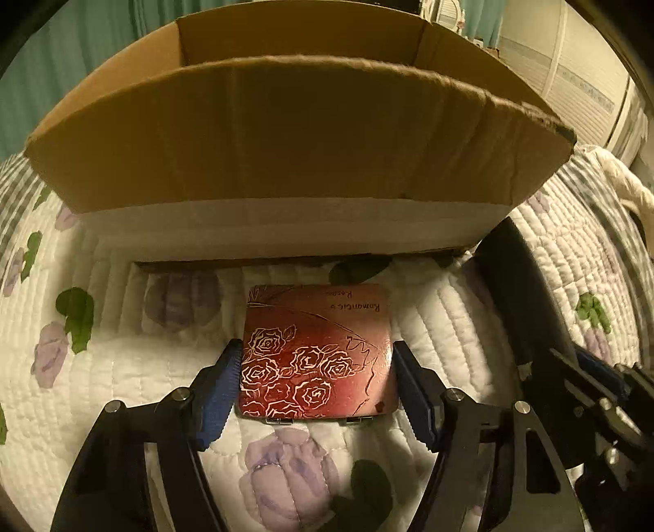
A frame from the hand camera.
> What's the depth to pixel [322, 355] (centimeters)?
10.4 cm
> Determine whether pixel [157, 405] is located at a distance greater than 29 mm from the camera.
yep
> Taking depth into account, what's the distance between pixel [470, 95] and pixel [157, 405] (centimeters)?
12.9 cm
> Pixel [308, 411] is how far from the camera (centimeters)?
9.4 cm
